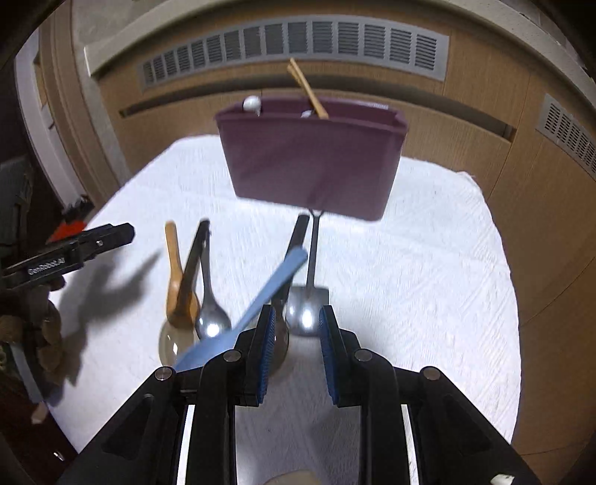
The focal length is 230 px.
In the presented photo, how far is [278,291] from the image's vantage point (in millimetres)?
181

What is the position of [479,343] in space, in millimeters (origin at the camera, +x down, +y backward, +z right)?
(79, -141, 158)

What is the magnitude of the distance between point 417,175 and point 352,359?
310 millimetres

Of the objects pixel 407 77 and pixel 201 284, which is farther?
pixel 407 77

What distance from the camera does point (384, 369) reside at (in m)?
0.071

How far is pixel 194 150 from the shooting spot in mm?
373

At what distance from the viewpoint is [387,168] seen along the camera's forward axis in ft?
0.598

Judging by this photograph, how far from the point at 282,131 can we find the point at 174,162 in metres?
0.277

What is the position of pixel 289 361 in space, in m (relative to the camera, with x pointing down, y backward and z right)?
(0.078, -0.152, -0.005)

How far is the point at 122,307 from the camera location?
0.178 m

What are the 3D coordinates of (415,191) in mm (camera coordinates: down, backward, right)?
(-81, -269, 157)

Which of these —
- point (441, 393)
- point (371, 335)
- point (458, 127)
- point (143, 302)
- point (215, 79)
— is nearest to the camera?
point (441, 393)

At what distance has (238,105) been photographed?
0.723ft

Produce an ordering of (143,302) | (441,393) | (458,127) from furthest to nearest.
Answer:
(458,127) > (143,302) > (441,393)

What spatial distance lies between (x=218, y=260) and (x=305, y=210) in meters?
0.107

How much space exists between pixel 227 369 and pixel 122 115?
712mm

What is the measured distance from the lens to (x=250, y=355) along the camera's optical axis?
0.079 meters

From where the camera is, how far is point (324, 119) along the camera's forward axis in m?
0.164

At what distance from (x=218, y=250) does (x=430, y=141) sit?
35.4 cm

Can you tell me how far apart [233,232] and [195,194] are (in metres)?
0.103

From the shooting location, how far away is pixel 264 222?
0.240m

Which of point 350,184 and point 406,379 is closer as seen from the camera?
point 406,379

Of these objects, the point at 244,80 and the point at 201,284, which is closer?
the point at 201,284
